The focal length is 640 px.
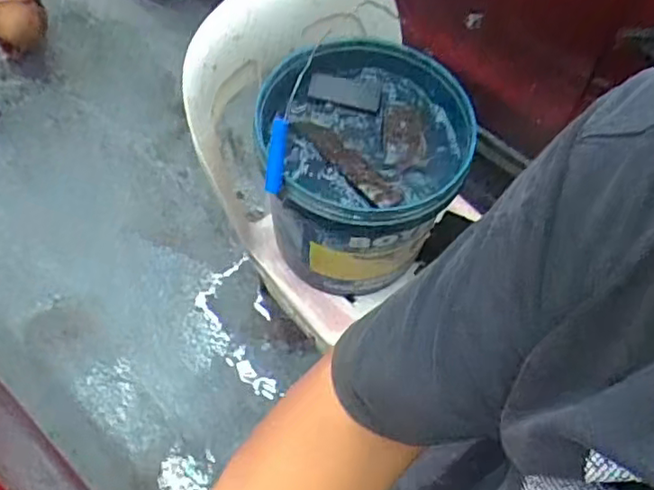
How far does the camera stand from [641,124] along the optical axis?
253mm

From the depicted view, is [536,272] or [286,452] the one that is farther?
[286,452]

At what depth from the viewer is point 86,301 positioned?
160.1 cm

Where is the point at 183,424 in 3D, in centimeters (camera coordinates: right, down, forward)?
(-32.1, 40.1, 142.8)

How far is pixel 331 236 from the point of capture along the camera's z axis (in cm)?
91.3

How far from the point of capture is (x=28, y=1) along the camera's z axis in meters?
1.752

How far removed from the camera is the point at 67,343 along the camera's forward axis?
152.8cm

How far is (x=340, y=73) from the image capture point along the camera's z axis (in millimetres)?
980

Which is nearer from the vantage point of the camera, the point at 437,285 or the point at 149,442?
the point at 437,285

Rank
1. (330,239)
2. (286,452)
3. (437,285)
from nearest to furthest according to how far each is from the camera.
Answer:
1. (437,285)
2. (286,452)
3. (330,239)

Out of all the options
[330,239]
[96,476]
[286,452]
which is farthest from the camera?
[96,476]

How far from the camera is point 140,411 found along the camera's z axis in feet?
4.764

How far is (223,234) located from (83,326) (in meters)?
0.410

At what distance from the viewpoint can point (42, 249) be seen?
1.673 meters

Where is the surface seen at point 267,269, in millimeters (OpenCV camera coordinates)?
(-105, 44, 1139)

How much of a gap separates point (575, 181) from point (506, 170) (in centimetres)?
102.0

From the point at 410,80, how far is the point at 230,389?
830 millimetres

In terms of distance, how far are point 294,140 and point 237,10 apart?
19.7cm

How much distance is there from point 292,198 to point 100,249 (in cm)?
99.8

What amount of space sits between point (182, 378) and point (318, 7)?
89.1cm

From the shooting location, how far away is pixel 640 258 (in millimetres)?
237

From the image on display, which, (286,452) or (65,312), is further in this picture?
(65,312)

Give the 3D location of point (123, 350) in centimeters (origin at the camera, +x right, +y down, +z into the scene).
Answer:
(-48.6, 25.3, 153.2)
